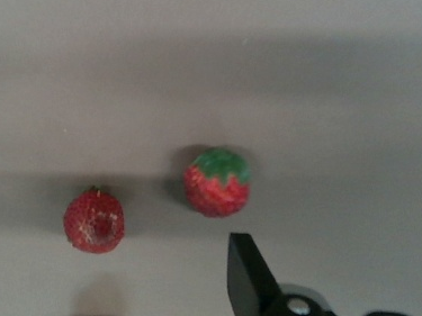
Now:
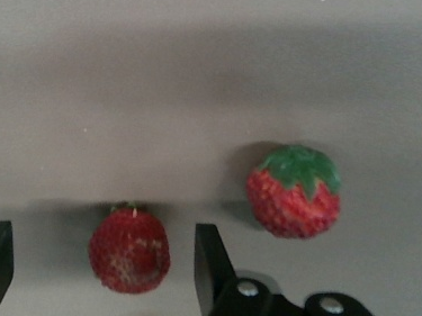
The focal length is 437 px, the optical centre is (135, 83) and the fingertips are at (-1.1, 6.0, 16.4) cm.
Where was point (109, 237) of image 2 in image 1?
[78, 211]
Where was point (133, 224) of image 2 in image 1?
[96, 201]
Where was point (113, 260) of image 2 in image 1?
[80, 226]
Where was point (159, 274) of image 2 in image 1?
[114, 239]
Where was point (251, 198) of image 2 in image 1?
[185, 185]
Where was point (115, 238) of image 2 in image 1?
[83, 212]
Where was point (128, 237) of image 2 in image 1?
[92, 211]
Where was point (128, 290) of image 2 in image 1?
[91, 250]
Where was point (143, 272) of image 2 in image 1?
[101, 235]
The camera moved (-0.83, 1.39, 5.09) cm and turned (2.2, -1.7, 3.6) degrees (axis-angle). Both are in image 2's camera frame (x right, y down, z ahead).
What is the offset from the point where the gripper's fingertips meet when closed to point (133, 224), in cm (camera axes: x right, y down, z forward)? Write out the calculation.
Match in image 1: (96, 201)
Lens distortion: small
With the camera's turn undone = (96, 201) rotated by (-2.2, 1.7, -3.6) degrees = (117, 221)
Disparity in x = 117 - 133 = -16 px
Pixels from centre = 117 - 135 = -18 px
Depth = (focal length × move right - pixels from centre × move ahead) / disparity = (437 × (-0.83) - (-18) × 5.09) / (-16) = (-362.71 - (-91.62)) / (-16) = -271.09 / (-16) = 16.9 cm
Right of the camera = (x - centre x) × depth / focal length = (133 - 135) × 16.9 / 437 = -0.1 cm
Down from the camera = (y - centre y) × depth / focal length = (224 - 83) × 16.9 / 437 = 5.5 cm
Offset = (right, down, depth) - fingertips = (-0.1, 5.5, 16.9) - (-1.1, 6.0, 16.4) = (1.0, -0.5, 0.5) cm
Would closing now pinch that exact spot? maybe
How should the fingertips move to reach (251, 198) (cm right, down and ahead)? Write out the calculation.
Match in image 1: (185, 185)
Lens distortion: small
With the camera's turn undone = (185, 185) rotated by (-2.2, 1.7, -3.6) degrees = (206, 199)
Disparity in x = 206 - 251 = -45 px
Pixels from centre = 206 - 135 = 71 px
Depth = (focal length × move right - pixels from centre × move ahead) / disparity = (437 × (-0.83) - 71 × 5.09) / (-45) = (-362.71 - 361.39) / (-45) = -724.1 / (-45) = 16.1 cm
Right of the camera = (x - centre x) × depth / focal length = (251 - 135) × 16.1 / 437 = 4.3 cm
Down from the camera = (y - centre y) × depth / focal length = (198 - 83) × 16.1 / 437 = 4.2 cm
Offset = (right, down, depth) - fingertips = (4.3, 4.2, 16.1) - (-1.1, 6.0, 16.4) = (5.4, -1.8, -0.3) cm
Would closing now pinch that exact spot? no
